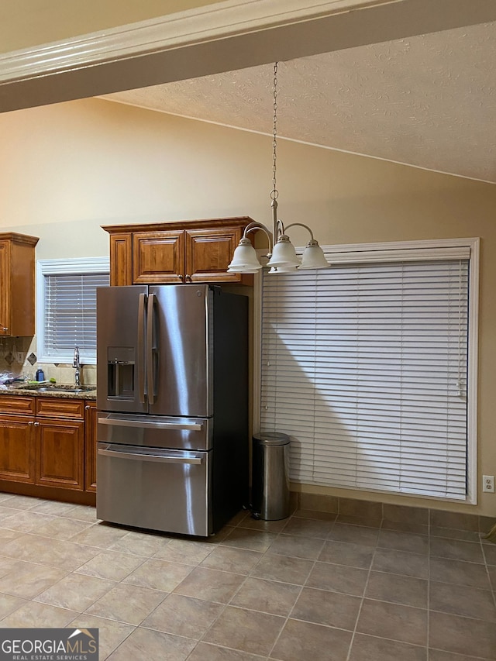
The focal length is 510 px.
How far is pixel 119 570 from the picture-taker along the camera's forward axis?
3.16m

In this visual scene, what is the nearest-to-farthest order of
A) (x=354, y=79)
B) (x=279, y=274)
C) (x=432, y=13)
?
(x=432, y=13)
(x=354, y=79)
(x=279, y=274)

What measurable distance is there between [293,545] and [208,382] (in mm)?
1260

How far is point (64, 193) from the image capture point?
193 inches

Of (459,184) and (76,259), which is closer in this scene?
(459,184)

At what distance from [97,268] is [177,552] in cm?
266

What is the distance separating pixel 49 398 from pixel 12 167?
2.44m

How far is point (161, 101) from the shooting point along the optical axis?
4164mm

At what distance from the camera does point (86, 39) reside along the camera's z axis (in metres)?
1.25

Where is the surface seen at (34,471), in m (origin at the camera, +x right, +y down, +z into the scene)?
(-1.82, 1.21, 4.40)

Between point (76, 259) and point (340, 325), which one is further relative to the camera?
point (76, 259)

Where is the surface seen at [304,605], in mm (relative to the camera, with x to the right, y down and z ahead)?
(304, 1489, 2785)

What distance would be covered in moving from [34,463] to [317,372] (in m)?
2.53

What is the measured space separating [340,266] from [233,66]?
2.92 m

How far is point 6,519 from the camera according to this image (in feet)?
13.1

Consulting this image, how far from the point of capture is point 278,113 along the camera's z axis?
3.50 meters

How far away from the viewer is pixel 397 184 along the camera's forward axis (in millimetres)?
3861

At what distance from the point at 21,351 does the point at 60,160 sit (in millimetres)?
1907

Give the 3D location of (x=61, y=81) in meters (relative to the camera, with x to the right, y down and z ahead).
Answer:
(-0.49, -0.65, 1.35)

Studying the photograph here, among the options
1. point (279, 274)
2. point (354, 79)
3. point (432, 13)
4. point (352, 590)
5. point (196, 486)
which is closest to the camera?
point (432, 13)

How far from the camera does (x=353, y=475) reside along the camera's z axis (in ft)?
13.3

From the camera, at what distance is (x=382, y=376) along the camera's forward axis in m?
3.97
